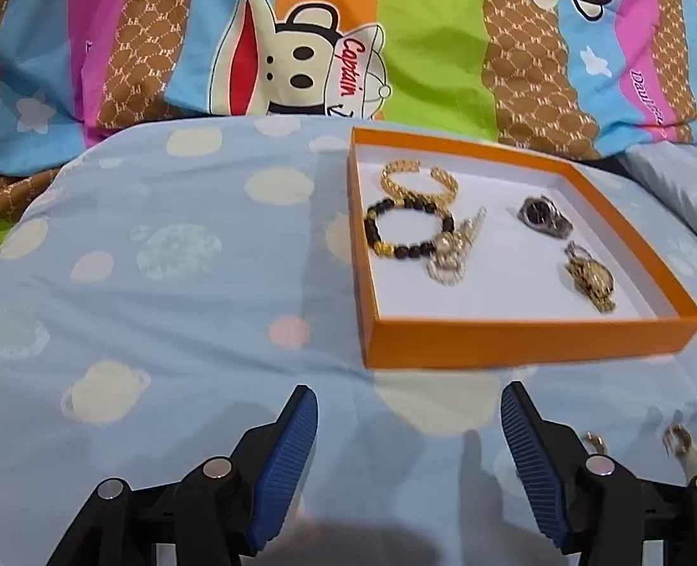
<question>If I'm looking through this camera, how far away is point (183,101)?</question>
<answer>~396 mm</answer>
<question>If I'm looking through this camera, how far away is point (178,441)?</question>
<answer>~134 mm</answer>
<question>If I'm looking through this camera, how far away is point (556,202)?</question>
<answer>~312 mm</answer>
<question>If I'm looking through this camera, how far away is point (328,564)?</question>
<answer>~107 mm</answer>
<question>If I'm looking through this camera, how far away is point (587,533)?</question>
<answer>~54 mm</answer>
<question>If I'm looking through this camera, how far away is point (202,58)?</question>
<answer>~392 mm</answer>
